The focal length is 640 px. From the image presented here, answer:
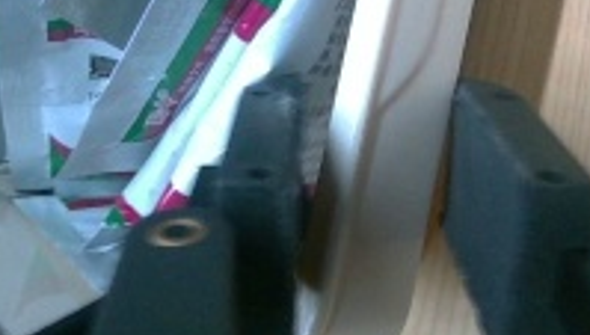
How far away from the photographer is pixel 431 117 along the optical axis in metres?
0.08

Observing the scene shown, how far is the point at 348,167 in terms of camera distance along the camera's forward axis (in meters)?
0.08

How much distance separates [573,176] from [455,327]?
0.08 metres

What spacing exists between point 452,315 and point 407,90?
77 mm

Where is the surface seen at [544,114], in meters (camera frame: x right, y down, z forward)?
(0.050, -0.011, 0.127)

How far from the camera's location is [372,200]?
0.259 feet

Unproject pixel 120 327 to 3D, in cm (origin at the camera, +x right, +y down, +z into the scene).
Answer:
(-1.6, 1.4, 6.0)

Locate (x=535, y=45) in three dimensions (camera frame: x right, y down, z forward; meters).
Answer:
(0.050, -0.025, 0.130)

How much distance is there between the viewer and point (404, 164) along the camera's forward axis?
0.266 ft

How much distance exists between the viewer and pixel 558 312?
0.07m

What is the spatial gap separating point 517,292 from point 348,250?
2.0 cm

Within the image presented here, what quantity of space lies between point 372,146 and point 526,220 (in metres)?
0.02

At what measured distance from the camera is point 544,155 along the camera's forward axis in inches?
2.87

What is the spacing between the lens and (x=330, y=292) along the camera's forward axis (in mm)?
79

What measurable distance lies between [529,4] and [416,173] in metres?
0.07

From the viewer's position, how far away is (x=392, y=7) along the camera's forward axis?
75 millimetres

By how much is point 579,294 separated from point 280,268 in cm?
3.2

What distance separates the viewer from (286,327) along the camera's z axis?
76 mm
